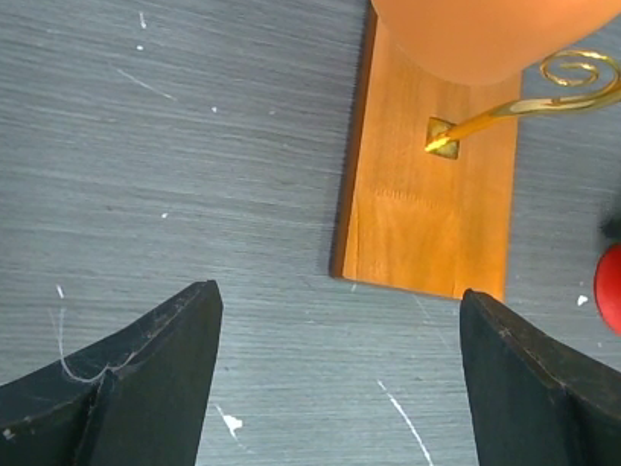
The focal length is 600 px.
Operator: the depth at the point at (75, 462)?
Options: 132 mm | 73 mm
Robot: 73 mm
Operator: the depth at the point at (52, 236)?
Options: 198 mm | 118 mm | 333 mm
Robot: 333 mm
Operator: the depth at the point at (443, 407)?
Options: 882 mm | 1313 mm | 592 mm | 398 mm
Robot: 398 mm
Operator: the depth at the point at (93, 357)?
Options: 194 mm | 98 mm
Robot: 98 mm
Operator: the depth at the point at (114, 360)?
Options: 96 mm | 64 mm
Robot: 96 mm
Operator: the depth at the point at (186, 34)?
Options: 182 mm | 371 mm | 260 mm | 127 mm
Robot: 371 mm
